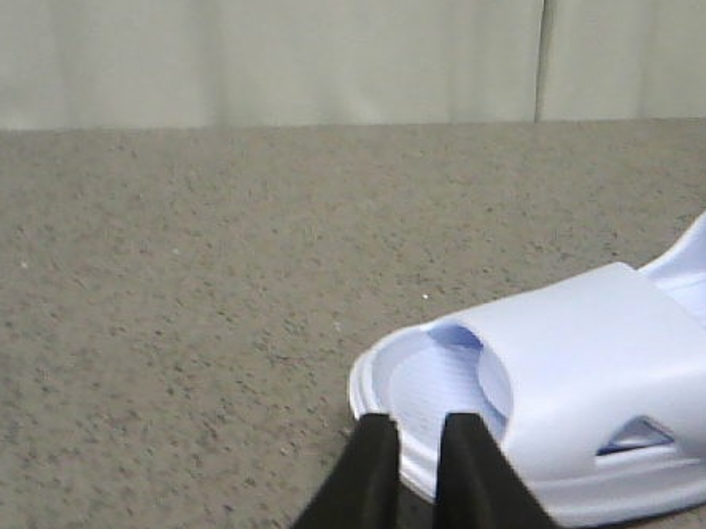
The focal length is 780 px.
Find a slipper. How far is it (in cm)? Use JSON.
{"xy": [668, 385], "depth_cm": 26.0}
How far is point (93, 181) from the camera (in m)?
0.488
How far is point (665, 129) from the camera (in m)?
0.643
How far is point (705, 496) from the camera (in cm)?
27.6
